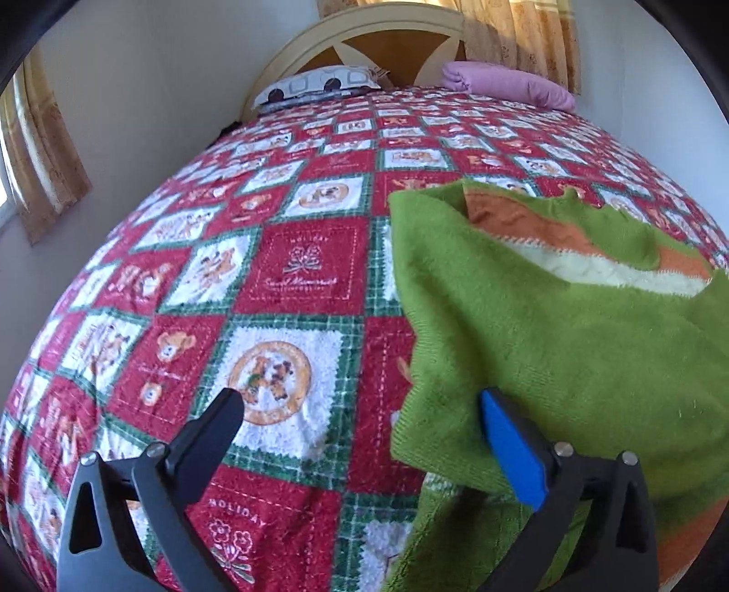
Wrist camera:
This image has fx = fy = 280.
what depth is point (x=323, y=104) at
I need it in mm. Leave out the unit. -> 843
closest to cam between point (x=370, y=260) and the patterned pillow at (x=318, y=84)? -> point (x=370, y=260)
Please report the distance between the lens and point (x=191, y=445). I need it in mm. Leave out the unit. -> 67
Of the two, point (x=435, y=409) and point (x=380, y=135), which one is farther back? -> point (x=380, y=135)
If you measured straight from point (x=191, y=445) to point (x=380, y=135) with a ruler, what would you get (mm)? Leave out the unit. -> 506
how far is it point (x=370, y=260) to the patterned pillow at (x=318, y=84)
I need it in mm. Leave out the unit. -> 1186
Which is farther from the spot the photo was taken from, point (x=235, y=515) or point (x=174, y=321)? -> point (x=174, y=321)
